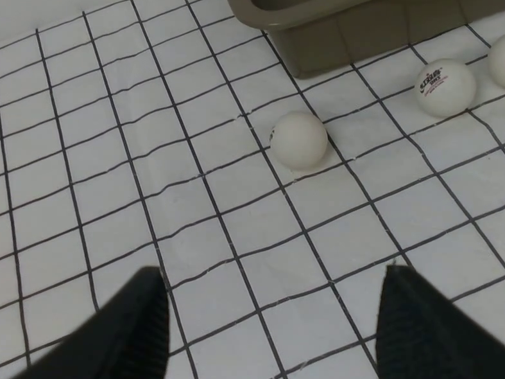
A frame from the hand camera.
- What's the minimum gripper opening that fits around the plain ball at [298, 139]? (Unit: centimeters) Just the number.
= 3.9
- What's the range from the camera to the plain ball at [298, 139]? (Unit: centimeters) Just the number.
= 38.4
